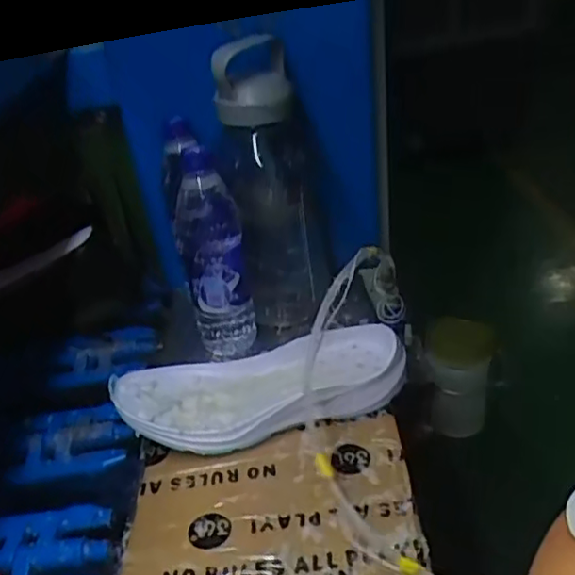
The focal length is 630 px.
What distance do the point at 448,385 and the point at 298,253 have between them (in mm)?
237

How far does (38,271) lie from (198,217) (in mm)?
272

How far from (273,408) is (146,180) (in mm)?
317

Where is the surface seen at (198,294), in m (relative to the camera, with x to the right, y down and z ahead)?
(-0.093, 0.007, 0.661)

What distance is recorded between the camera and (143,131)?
68.3cm

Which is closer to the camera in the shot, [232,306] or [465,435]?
[232,306]

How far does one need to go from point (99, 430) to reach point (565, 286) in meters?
2.27

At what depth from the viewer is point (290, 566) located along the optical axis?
1.551 ft

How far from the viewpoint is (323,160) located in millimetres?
765

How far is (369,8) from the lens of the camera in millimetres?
637

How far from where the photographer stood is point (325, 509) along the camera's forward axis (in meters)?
0.51

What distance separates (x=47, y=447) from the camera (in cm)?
65.7

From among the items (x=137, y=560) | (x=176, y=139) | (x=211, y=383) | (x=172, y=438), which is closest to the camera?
(x=137, y=560)

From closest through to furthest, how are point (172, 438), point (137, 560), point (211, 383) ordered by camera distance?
point (137, 560)
point (172, 438)
point (211, 383)

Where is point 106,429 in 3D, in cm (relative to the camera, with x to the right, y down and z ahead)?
(-19.0, 14.9, 66.5)

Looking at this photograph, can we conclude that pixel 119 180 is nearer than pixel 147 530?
No

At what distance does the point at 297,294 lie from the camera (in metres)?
0.73

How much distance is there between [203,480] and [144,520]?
59 millimetres

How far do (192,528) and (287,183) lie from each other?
34.5cm

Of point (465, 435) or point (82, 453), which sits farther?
point (465, 435)

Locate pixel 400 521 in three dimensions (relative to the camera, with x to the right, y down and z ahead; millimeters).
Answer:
(89, 184, 498)

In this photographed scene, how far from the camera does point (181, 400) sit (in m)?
0.60

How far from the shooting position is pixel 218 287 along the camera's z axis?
2.115 ft
